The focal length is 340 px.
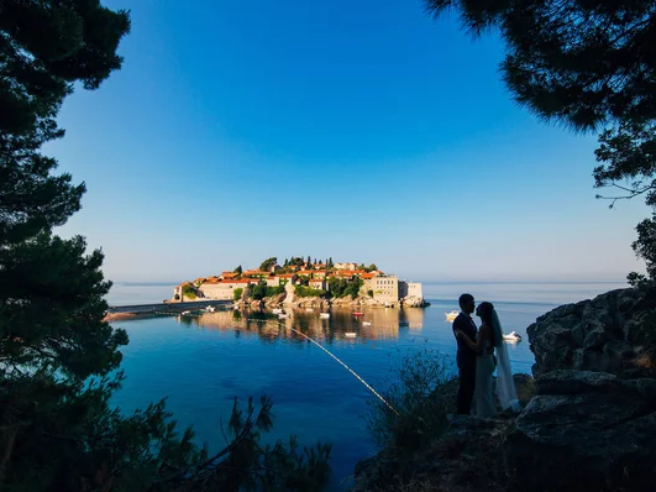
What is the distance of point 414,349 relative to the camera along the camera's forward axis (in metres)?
26.3

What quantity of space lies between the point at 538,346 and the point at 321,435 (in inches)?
271

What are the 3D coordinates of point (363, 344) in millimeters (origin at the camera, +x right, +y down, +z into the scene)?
(3309, 9110, 31928)

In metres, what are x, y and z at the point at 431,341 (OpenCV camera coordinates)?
(9.77, 9.04, 32.59)

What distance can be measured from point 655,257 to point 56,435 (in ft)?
27.4

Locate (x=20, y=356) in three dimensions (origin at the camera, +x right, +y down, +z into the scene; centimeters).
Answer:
(-309, 111, 343)

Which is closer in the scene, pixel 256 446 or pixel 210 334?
pixel 256 446

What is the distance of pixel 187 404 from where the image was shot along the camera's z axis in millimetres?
14615

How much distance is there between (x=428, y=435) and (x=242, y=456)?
63.4 inches

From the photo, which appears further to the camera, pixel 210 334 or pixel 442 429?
pixel 210 334

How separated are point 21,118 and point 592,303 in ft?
34.3

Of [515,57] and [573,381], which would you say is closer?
[573,381]

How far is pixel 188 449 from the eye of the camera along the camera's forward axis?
94.7 inches

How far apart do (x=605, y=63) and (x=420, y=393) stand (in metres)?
5.67

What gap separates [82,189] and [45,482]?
223 inches

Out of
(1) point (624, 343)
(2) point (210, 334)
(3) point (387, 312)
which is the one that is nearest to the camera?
(1) point (624, 343)

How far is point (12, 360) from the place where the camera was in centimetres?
319

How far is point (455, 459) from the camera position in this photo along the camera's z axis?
13.1ft

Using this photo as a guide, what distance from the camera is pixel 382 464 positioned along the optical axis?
4.55 meters

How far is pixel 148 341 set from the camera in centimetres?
3421

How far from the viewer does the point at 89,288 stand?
5343mm

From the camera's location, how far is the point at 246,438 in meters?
2.12

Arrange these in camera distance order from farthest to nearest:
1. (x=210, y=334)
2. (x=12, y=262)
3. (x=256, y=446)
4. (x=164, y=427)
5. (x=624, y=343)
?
(x=210, y=334) → (x=624, y=343) → (x=12, y=262) → (x=164, y=427) → (x=256, y=446)
